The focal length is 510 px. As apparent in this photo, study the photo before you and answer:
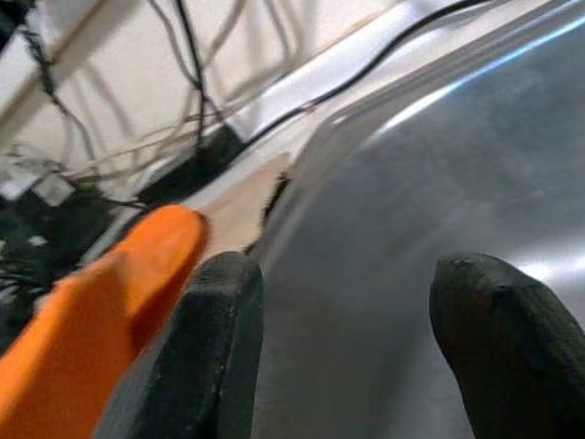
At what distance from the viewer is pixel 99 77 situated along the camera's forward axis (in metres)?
0.579

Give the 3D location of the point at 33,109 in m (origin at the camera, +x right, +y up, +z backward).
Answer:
(-0.355, 0.151, -0.688)

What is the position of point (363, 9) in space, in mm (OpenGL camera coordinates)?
(61, 180, -424)

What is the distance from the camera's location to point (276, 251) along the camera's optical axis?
306 mm

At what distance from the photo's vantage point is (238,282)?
0.081 metres

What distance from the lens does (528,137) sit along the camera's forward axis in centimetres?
31.4

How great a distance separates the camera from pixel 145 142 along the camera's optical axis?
2.005 feet

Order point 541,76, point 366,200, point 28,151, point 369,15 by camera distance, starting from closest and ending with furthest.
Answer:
1. point 541,76
2. point 366,200
3. point 369,15
4. point 28,151

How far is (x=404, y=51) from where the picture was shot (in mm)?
412

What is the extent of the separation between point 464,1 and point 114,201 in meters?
0.490

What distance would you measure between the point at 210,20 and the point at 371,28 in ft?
0.503

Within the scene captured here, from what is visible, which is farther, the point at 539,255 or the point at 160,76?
the point at 160,76

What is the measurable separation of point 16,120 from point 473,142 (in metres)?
0.657

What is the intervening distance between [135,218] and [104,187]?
0.139m

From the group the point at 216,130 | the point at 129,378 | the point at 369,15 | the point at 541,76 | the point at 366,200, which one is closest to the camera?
the point at 129,378

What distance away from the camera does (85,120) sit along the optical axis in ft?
2.117

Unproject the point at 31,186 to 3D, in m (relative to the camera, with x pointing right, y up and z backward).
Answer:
(-0.348, 0.044, -0.670)

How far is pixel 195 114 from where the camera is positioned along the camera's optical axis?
21.50 inches

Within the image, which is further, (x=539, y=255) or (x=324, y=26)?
(x=324, y=26)

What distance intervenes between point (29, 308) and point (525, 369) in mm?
628

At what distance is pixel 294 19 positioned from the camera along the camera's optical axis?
0.452m

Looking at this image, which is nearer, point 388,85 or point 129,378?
point 129,378

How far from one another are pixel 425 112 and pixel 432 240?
9.1 centimetres
